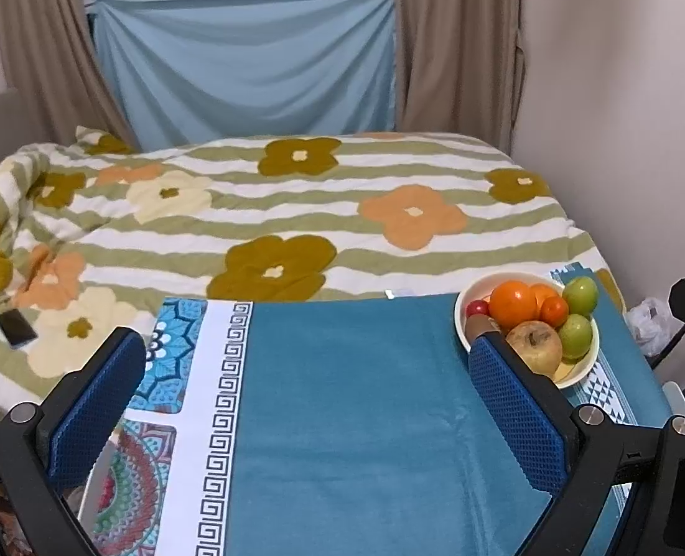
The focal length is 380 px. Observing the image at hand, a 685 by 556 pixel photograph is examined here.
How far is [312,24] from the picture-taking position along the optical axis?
130.2cm

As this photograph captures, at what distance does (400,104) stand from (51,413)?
1637mm

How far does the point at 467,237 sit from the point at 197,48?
128.1cm

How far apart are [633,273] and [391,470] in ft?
3.250

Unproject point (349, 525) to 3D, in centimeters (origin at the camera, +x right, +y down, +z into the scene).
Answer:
(1.1, 22.8, 29.7)

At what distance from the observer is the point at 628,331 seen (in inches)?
17.26

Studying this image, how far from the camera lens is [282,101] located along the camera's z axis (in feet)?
4.927

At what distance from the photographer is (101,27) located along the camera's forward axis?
3.652 feet

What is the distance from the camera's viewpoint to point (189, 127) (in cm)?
150.0

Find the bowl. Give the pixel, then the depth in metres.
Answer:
(474, 292), 0.489 metres

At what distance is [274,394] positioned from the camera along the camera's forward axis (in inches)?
15.95

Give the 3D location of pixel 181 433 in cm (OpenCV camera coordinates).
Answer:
(-16.3, 17.0, 35.6)

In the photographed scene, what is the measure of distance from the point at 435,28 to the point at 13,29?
70.01 inches

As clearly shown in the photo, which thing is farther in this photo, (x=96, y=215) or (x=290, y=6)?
(x=290, y=6)

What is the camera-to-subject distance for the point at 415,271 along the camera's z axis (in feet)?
2.782

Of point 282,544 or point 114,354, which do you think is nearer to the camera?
point 114,354

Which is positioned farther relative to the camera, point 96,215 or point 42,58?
point 42,58

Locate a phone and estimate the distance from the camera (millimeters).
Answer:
[17, 328], 633 millimeters

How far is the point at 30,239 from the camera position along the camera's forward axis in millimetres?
776
